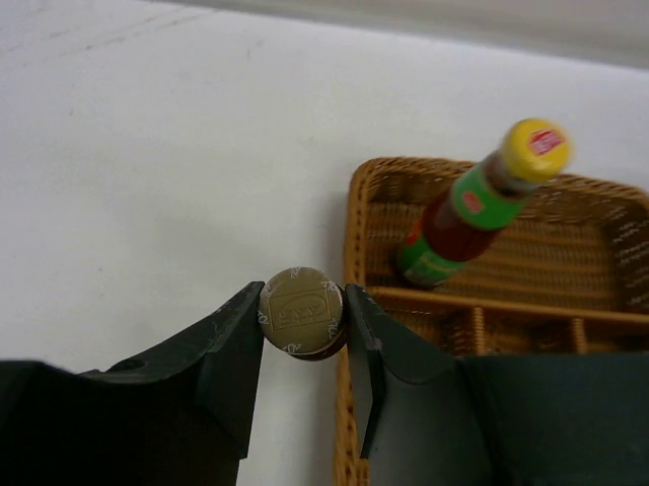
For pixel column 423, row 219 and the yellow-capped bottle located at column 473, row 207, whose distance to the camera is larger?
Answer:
pixel column 423, row 219
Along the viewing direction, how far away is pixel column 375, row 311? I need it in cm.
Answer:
11.1
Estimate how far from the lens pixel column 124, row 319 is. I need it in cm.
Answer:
33.7
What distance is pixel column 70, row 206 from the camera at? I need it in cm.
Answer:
36.9
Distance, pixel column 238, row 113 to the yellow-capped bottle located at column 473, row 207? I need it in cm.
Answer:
28.4
